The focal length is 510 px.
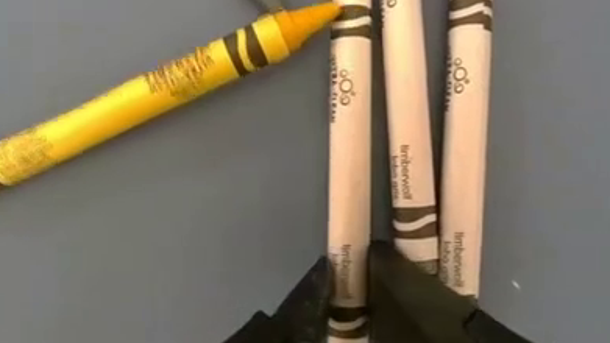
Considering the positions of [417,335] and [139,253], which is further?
[139,253]

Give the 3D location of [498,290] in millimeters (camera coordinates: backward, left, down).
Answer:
(-108, -41, 26)

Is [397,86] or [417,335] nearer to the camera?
[417,335]

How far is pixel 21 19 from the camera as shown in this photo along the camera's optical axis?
0.11 meters

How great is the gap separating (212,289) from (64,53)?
0.06m

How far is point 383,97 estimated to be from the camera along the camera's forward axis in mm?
109

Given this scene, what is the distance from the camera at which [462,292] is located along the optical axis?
0.10 m

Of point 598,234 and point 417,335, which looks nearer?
point 417,335

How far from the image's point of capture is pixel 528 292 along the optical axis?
108mm

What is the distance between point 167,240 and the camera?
109mm

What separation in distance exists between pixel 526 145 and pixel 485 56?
0.02 metres

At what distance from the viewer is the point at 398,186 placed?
104 mm

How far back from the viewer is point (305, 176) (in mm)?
108

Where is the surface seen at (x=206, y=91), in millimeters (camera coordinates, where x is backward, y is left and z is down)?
(-103, 20, -16)

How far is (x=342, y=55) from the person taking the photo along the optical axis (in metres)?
0.10

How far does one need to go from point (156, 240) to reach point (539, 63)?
9.0 cm

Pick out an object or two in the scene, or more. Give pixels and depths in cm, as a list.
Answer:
- grey crayon [348,131]: 10.2 cm
- yellow crayon [128,108]: 10.1 cm

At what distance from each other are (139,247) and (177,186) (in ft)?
0.05
